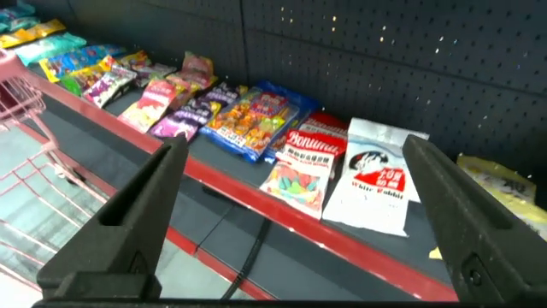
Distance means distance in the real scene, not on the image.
Give me the direct distance from the point at x=91, y=74 to the point at x=488, y=80.
Answer:
Around 0.983m.
How far is the point at x=428, y=253 from me, looking through this camera?
Answer:
Looks like 0.445m.
dist the point at x=49, y=186 to the point at x=428, y=253?
Answer:
About 1.416m, straight-line.
nearer the camera? the point at x=91, y=74 or the point at x=488, y=80
Answer:
The point at x=488, y=80 sits closer.
Figure out whether the point at x=259, y=121 or the point at x=333, y=281 is nearer the camera.
Answer:
The point at x=259, y=121, it seems.
